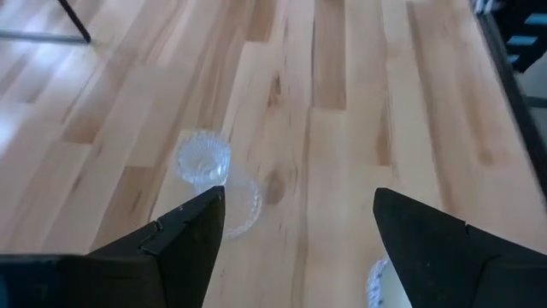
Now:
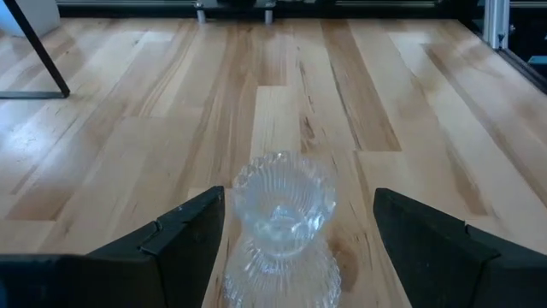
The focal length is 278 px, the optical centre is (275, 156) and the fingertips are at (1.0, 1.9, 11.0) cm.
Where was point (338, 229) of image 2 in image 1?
[279, 166]
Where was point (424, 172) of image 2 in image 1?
[356, 130]
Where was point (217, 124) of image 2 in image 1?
[206, 77]
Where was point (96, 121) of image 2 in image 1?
[113, 68]
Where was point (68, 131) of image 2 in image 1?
[93, 75]
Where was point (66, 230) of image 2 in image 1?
[99, 151]
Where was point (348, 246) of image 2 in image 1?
[282, 178]
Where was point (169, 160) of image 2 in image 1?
[167, 106]
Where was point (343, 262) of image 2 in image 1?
[276, 187]
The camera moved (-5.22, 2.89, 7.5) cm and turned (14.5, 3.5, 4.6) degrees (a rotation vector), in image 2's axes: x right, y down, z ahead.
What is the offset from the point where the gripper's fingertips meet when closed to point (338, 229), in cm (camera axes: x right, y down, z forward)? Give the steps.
Match in image 1: (279, 166)
Lens distortion: small
Without the rotation = (279, 166) rotated by (-14.5, -3.5, -4.6) degrees = (265, 239)
Disparity in x = 265 - 338 = -73 px
Pixels from centre = 265 - 275 = -10 px
Depth = (focal length × move right - pixels from centre × move ahead) / disparity = (278 × (-5.22) - (-10) × 7.5) / (-73) = (-1451.16 - (-75)) / (-73) = -1376.16 / (-73) = 18.9 cm
Right of the camera = (x - centre x) × depth / focal length = (338 - 275) × 18.9 / 278 = 4.3 cm
Down from the camera = (y - centre y) × depth / focal length = (229 - 156) × 18.9 / 278 = 5.0 cm
From the fingertips = (right, down, depth) - fingertips = (4.3, 5.0, 18.9) - (1.0, 1.9, 11.0) = (3.3, 3.1, 7.9) cm
Would closing now pinch that exact spot? no
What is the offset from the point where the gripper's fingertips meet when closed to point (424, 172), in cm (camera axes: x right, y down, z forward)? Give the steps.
Match in image 1: (356, 130)
Lens distortion: small
Without the rotation = (356, 130) rotated by (-14.5, -3.5, -4.6) degrees = (339, 195)
Disparity in x = 339 - 424 = -85 px
Pixels from centre = 339 - 275 = 64 px
Depth = (focal length × move right - pixels from centre × move ahead) / disparity = (278 × (-5.22) - 64 × 7.5) / (-85) = (-1451.16 - 480) / (-85) = -1931.16 / (-85) = 22.7 cm
Right of the camera = (x - centre x) × depth / focal length = (424 - 275) × 22.7 / 278 = 12.2 cm
Down from the camera = (y - centre y) × depth / focal length = (172 - 156) × 22.7 / 278 = 1.3 cm
From the fingertips = (right, down, depth) - fingertips = (12.2, 1.3, 22.7) - (1.0, 1.9, 11.0) = (11.2, -0.6, 11.7) cm
Would closing now pinch that exact spot? no
